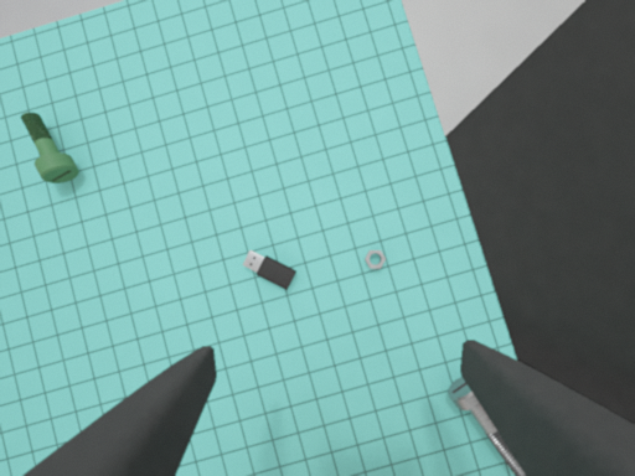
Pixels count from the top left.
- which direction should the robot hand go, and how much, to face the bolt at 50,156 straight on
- 19.4 centimetres left; 8.1 centimetres up
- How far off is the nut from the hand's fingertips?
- Roughly 11.2 centimetres
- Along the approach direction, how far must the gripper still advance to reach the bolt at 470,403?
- Roughly 6.4 centimetres
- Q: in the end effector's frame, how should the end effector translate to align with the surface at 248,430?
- 5.8 centimetres left; 11.4 centimetres down
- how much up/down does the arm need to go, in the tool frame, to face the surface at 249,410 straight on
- 10.0 centimetres down
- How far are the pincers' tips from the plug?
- Roughly 11.2 centimetres
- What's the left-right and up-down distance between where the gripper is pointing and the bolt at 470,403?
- 9.1 centimetres right; 7.5 centimetres down
